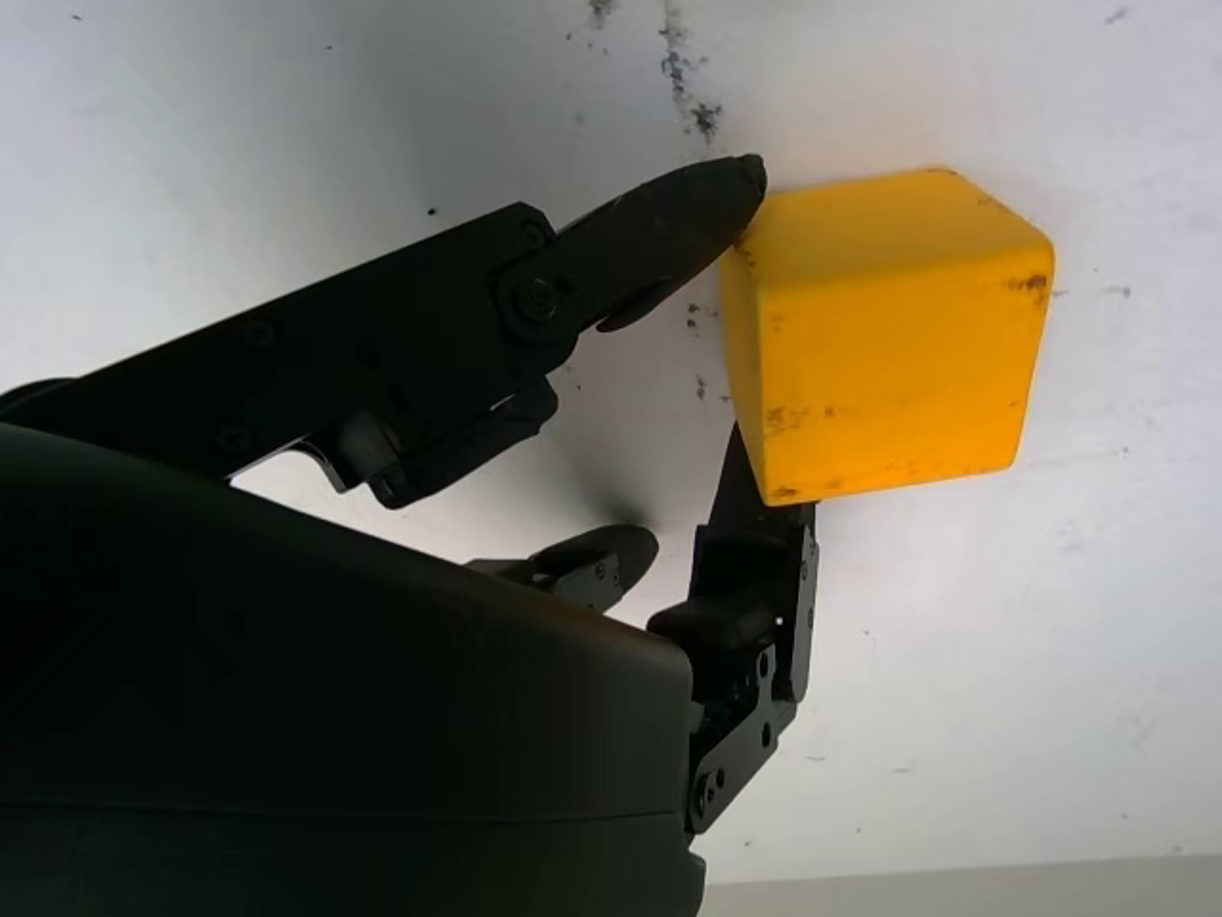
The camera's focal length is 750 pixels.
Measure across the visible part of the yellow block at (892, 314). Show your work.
Real size ≈ 6.3 cm
Endpoints: (871, 179), (918, 481)
Apparent size = √((918 − 871)² + (481 − 179)²) = 306 px
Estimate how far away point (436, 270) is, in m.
0.085
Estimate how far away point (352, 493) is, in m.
0.221
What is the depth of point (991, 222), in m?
0.130
